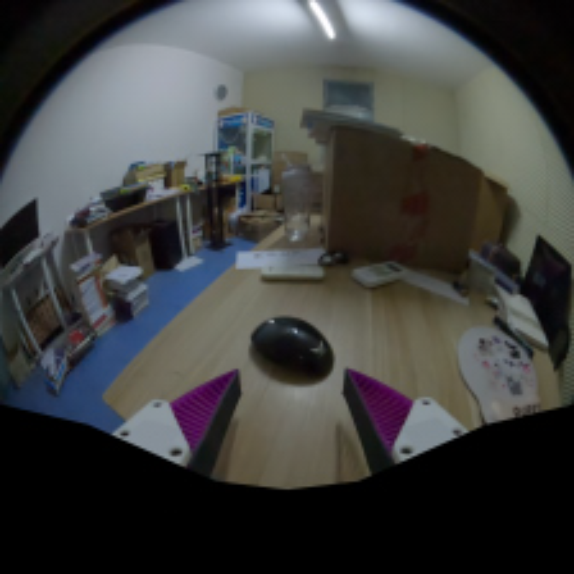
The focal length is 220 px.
Work out how far point (111,208) is from the camera's viewpoint. Roughly is fine. Don't use digits.

One hundred thirty-two centimetres

Determine the distance from point (467,308) to point (137,360). Roughly is fine. Don't use digits.

Fifty-nine centimetres

How much depth separates point (137,360) from point (316,114)? Roughly is fine. Don't use digits.

Nineteen centimetres

distance camera point (467,308)
Roughly is fine. Don't use digits.

Thirty-five centimetres

